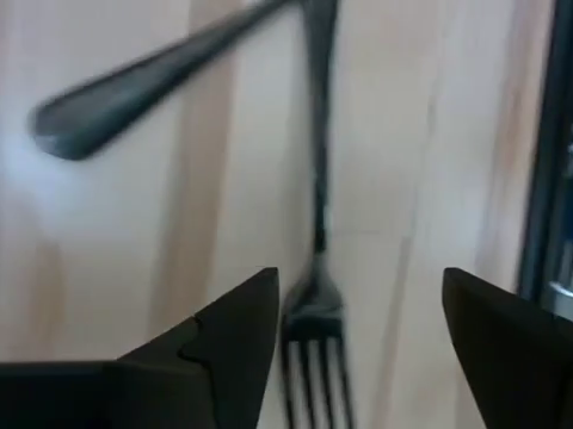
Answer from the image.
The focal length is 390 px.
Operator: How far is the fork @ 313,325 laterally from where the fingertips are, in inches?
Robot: Left 0.6 inches.
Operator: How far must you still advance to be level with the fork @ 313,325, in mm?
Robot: 17 millimeters.
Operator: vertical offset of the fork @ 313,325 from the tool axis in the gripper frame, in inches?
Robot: Down 1.0 inches.
